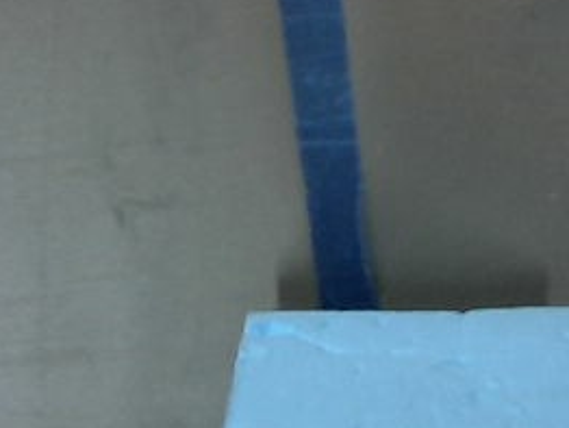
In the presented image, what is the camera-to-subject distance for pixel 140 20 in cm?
16.3

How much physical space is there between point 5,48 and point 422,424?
0.09 metres

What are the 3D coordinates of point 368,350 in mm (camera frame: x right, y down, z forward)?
(12, 20, 144)

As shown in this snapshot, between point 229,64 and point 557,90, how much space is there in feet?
0.18

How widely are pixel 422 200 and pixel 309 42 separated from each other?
3.3 centimetres

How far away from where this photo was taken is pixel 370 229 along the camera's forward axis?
17.2 cm

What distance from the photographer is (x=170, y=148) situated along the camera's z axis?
170 mm

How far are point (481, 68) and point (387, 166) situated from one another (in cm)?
2.2

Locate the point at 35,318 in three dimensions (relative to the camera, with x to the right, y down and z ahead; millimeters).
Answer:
(-43, 18, 181)

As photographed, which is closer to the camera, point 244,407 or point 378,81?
point 244,407

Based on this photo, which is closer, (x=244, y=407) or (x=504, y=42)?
(x=244, y=407)

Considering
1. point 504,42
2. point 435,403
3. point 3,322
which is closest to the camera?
point 435,403

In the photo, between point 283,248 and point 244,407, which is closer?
point 244,407

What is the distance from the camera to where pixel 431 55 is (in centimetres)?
16.2

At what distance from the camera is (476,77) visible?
0.532 ft

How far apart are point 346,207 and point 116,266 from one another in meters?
0.04

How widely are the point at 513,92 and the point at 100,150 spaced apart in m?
0.07

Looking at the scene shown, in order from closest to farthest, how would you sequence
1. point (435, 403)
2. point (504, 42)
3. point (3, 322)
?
1. point (435, 403)
2. point (504, 42)
3. point (3, 322)

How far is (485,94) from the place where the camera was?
163 millimetres

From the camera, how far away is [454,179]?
0.17 meters

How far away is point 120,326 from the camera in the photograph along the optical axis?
18.1 centimetres

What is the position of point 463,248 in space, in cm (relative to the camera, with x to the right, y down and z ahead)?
(3.1, 0.6, 17.2)

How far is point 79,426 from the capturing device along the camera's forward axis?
0.19 m
